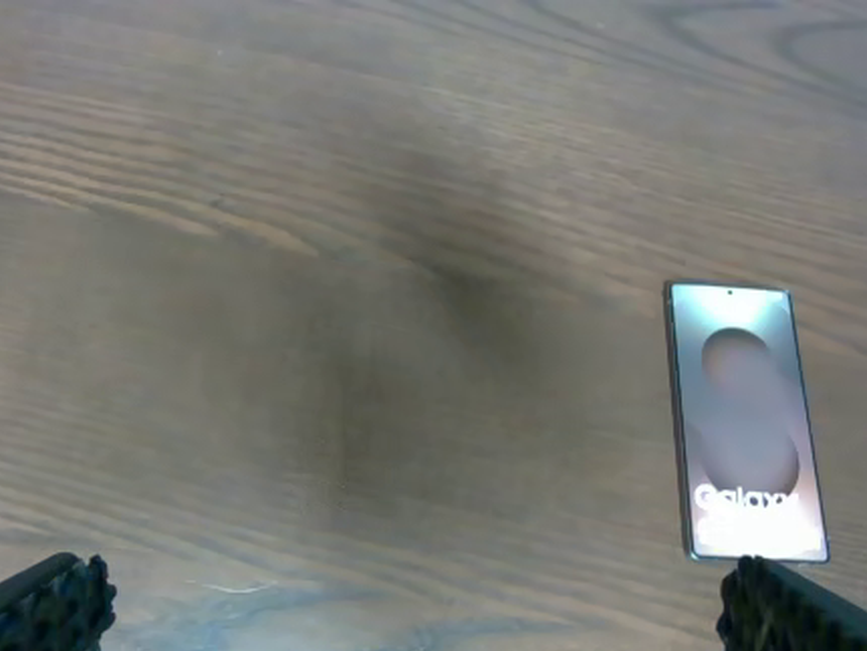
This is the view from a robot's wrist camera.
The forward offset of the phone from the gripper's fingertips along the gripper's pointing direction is 25.9 cm.
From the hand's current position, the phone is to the right.
